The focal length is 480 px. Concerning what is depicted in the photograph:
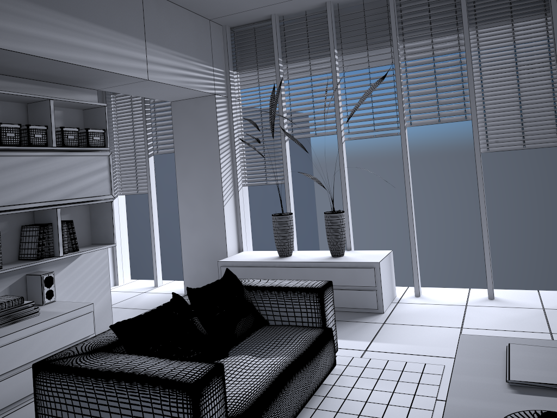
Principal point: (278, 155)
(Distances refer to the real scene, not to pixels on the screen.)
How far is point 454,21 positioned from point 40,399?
14.5ft

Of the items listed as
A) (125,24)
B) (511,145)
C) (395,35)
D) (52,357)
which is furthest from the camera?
(395,35)

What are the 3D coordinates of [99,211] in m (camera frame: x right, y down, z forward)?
(-1.58, 0.50, 4.25)

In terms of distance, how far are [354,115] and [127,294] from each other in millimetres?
3397

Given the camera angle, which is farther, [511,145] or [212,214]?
[212,214]

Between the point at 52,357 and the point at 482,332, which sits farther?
the point at 482,332

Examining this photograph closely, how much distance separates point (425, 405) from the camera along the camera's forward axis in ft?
8.43

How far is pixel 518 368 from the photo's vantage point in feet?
6.60

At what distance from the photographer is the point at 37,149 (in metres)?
3.56

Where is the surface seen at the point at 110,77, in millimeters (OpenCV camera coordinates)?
(-1412, -661, 4033)

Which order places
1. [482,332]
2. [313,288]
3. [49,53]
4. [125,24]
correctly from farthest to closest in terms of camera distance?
[125,24]
[482,332]
[49,53]
[313,288]

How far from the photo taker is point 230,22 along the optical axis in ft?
17.9

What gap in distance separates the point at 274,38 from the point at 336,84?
2.96ft

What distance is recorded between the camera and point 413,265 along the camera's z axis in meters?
4.67

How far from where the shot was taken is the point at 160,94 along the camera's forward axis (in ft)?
16.5

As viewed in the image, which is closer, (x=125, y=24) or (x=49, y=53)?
(x=49, y=53)

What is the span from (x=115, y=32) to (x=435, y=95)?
9.92ft

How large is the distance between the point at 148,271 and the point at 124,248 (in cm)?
526

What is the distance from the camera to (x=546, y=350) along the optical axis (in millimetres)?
2164

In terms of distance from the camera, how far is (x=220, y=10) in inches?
198

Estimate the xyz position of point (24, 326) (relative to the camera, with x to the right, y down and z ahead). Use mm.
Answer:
(-1634, 1101, 3087)

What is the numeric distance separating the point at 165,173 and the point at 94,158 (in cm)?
820

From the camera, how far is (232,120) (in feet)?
18.1
